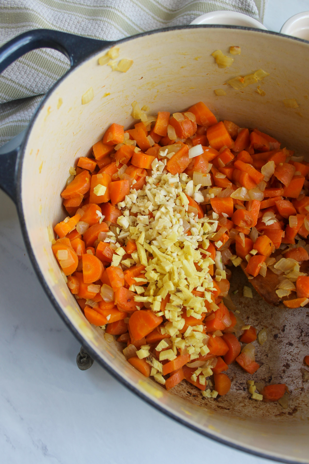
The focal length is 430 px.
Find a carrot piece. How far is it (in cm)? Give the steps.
Location: (143, 323)
Edges: (130, 330), (160, 316)
Size in the image = sqrt((160 - 130)^2 + (330 - 316)^2) = 33 px
Real size: about 2.6 cm
Depth = focal length * real size / size in the image = 430 * 2.6 / 33 = 33.9 cm
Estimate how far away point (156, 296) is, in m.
0.338
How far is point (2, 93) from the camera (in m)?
0.401
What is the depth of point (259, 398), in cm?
37.1
